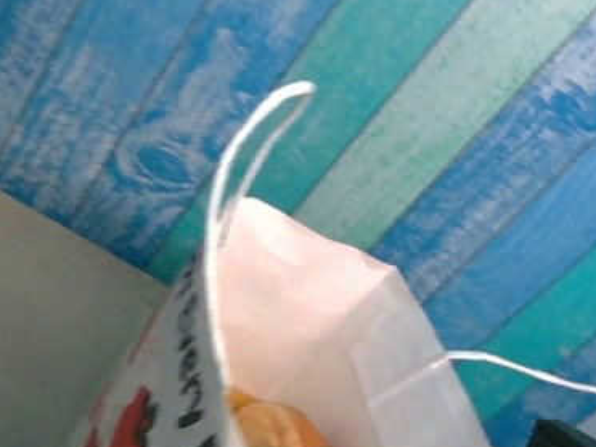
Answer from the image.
how far away is the spot at x=384, y=205 from the camera in this shot
In meters, please. Just the number.
0.667

The spot at x=519, y=267 is less than 2 m from camera, true? Write 1 for yes and 0 for no.
1

The spot at x=397, y=306 and the spot at x=387, y=193: how much farther off is the second one? In meters, please. Just the number.
0.294

Compare the depth of the spot at x=285, y=385 and the spot at x=553, y=57; which is closer to the camera?
spot at x=285, y=385

What depth would a depth sensor at the camera report for the spot at x=28, y=98? In meters, please. Just the number.
0.589

